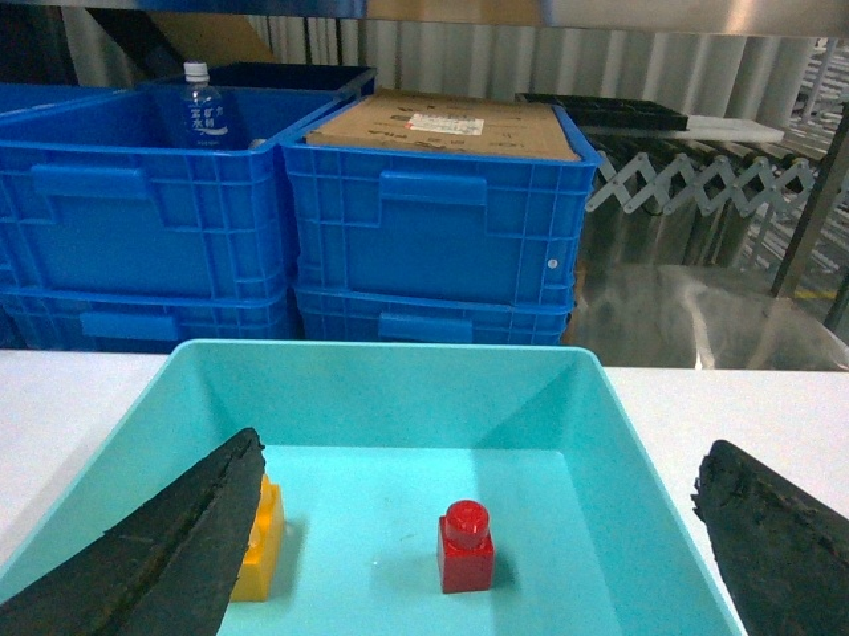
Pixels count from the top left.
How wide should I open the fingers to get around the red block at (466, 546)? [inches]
Around 1.3in.
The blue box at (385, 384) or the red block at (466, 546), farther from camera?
The blue box.
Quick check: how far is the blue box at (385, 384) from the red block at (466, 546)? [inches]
Around 5.7in.
